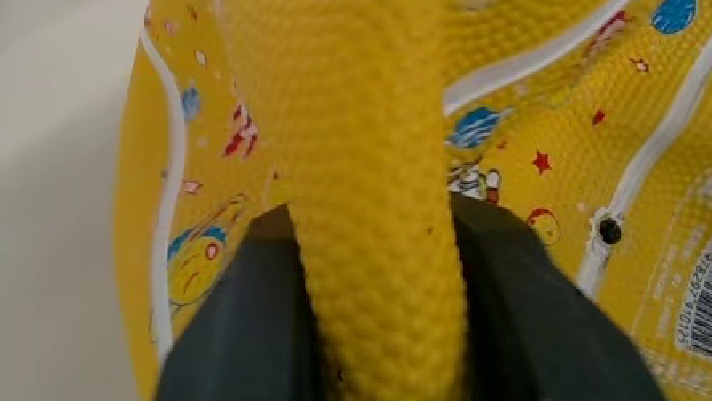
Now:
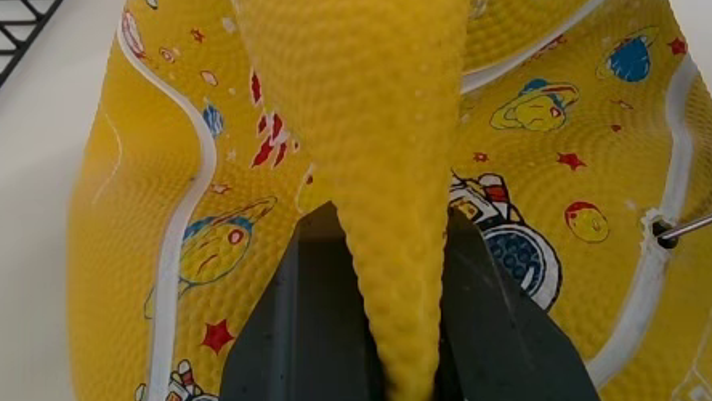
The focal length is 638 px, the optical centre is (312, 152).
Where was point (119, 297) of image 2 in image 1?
hidden
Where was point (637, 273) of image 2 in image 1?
moved
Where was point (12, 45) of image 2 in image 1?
out of view
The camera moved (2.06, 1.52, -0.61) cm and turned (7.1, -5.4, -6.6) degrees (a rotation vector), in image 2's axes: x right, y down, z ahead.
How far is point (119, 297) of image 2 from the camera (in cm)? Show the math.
In image 1: hidden, so can't triangulate
Depth by eye ~ 12.4 cm
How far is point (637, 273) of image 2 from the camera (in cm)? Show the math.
In image 1: it moved, so can't triangulate
Depth by eye ~ 10.6 cm
